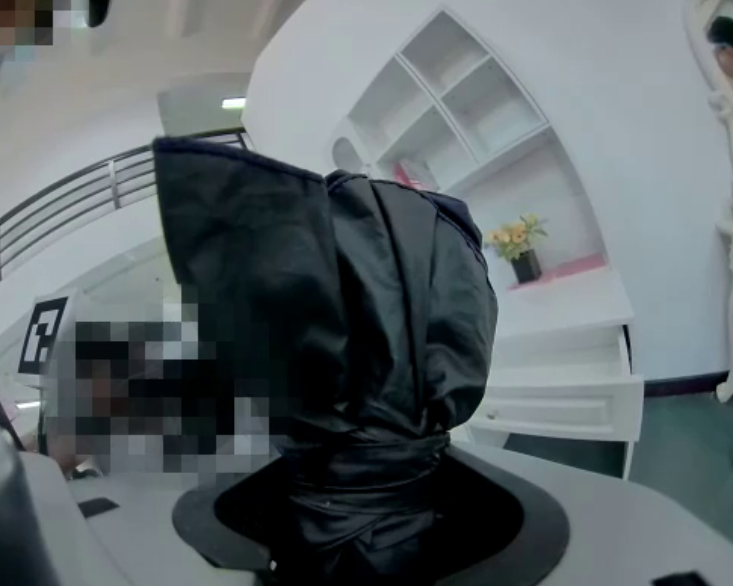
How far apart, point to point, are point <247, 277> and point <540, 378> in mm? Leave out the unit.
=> 713
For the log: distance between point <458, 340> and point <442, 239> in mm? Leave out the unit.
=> 43
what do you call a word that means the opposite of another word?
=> an antonym
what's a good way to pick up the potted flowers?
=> grip the pot, not the blooms
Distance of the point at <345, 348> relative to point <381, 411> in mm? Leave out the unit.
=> 25
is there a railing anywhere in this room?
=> yes, there's a metal railing over on the left.
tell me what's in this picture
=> a big bundle of shiny black fabric fills the middle of a bright white room, with a white desk and shelves, a pot of flowers and a railing behind it.
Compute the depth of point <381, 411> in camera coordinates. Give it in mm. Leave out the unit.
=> 71
